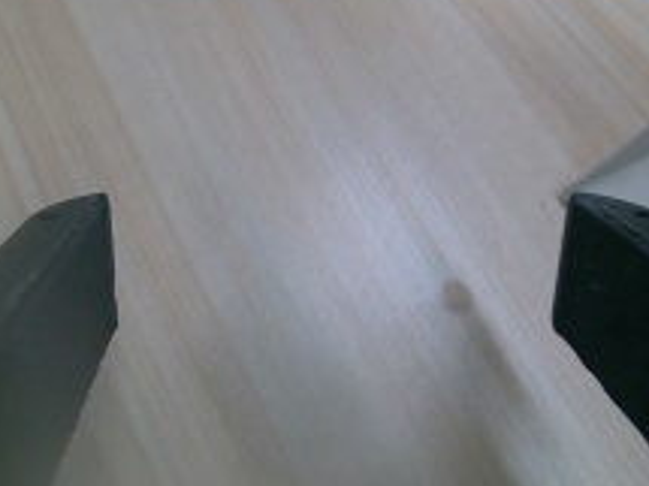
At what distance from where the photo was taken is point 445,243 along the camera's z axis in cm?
13.6

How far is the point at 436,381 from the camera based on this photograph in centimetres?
12.7

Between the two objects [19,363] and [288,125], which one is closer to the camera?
[19,363]

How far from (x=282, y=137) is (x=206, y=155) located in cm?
1.7

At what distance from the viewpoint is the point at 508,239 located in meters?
0.137

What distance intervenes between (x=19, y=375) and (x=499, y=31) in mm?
130

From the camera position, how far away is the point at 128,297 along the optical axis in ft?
0.422

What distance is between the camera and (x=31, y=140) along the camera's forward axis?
0.456 ft

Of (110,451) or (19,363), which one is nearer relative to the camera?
(19,363)

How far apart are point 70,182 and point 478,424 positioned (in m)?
0.095

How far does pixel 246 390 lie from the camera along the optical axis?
12.4 cm

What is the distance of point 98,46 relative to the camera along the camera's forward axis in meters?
0.148

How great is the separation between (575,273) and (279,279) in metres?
0.057

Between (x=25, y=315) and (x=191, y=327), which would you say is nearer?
(x=25, y=315)

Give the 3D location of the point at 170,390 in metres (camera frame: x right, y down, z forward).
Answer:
(-0.029, 0.028, 0.123)

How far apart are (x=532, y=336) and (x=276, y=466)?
55mm

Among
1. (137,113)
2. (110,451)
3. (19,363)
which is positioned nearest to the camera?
(19,363)

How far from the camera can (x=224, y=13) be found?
0.153m

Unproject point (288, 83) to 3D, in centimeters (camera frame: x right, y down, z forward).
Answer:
(-0.8, -3.6, 14.7)

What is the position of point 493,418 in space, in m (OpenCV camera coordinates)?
(0.031, 0.032, 0.126)

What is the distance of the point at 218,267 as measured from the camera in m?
0.132

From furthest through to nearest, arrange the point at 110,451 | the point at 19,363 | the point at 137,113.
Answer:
the point at 137,113 > the point at 110,451 > the point at 19,363

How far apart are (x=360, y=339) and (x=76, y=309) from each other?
2.42 inches
